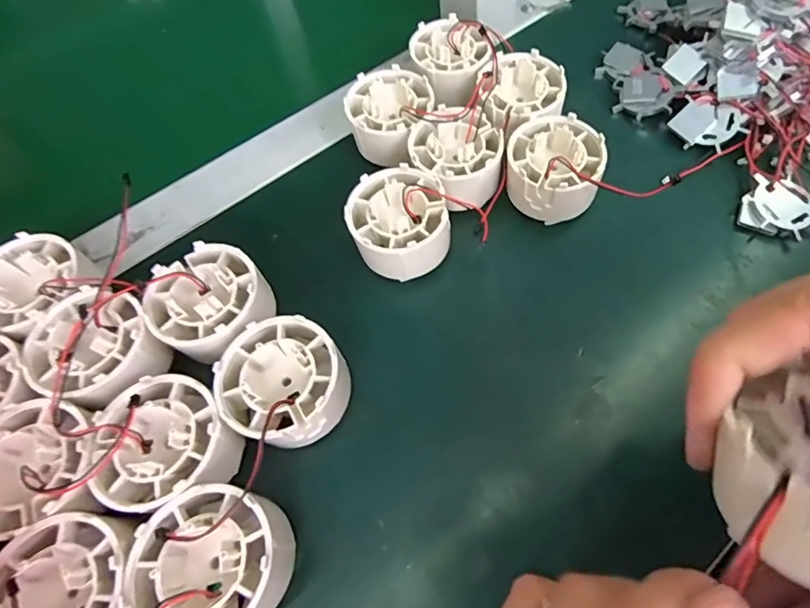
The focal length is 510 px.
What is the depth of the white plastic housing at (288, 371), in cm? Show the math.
Edge pixels: (213, 381), (351, 381)
Actual span ≈ 6.2 cm
Apparent span = 351 − 213 = 138 px
Distance = focal length × actual span ÷ apparent span = 510 × 6.2 ÷ 138 = 22.9 cm
